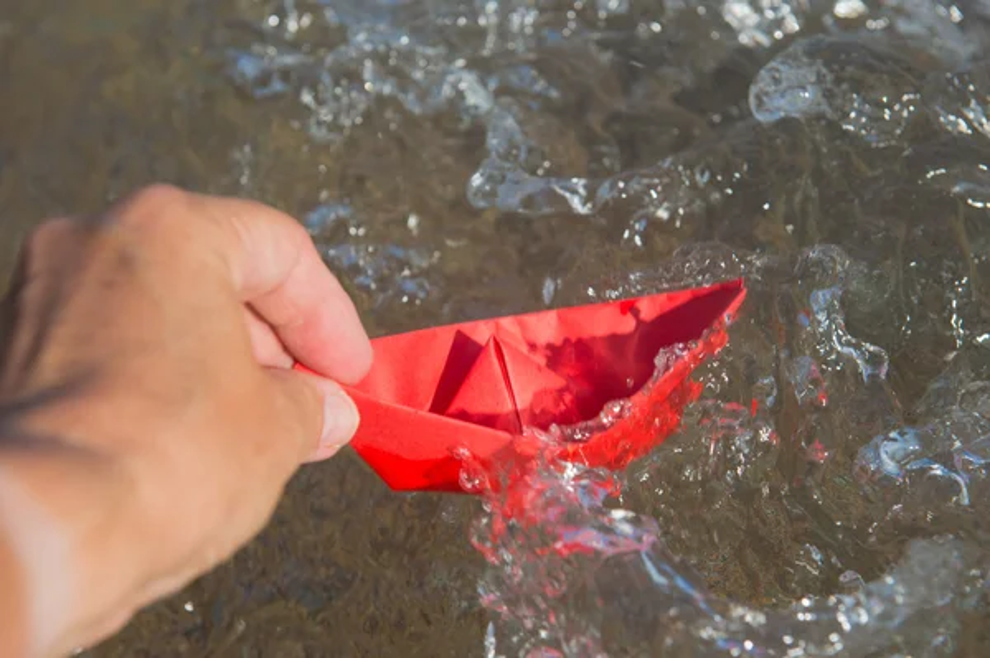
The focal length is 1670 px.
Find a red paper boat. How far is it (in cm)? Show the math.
Pixel: (532, 383)
Opposite edges: (357, 432), (723, 337)
Apparent size = √((723 − 357)² + (432 − 337)²) = 378 px
Real size ≈ 12.5 cm
Distance from the camera = focal length × real size ÷ apparent size = 1670 × 12.5 ÷ 378 = 55.2 cm
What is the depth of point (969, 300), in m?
0.638
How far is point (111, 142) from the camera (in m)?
0.769
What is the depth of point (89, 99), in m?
0.785
